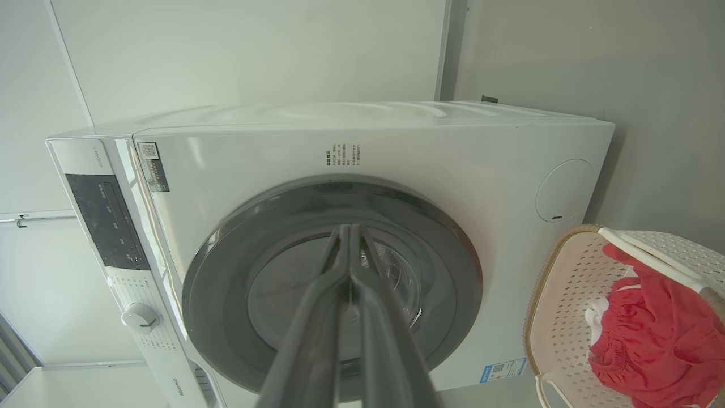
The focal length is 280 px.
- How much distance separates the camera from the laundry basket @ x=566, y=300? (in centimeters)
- About 43.7 centimeters from the camera.
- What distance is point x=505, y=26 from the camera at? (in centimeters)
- I'd say 71.2 centimeters.
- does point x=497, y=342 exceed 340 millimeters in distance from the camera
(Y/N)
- Y
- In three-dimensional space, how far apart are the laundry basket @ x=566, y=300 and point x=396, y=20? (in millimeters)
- They're about 889 millimeters apart.
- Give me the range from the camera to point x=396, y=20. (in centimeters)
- Around 85.6 centimeters.
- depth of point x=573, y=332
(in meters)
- Roughly 0.461 meters.
